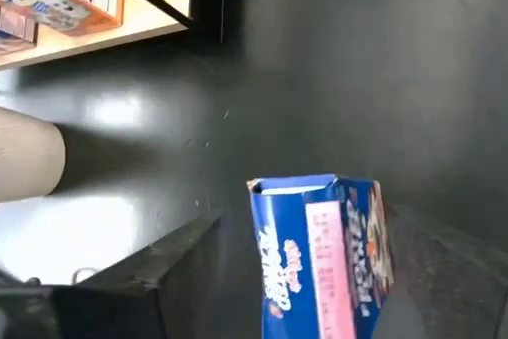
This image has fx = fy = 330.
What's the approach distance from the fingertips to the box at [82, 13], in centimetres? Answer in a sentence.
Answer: The fingertips would come level with the box at [82, 13] after a forward move of 19.5 centimetres.
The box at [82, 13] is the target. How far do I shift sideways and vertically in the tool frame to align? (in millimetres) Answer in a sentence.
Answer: In the end effector's frame, pointing the fingers straight at the box at [82, 13] calls for a shift of 175 millimetres to the left and 80 millimetres up.
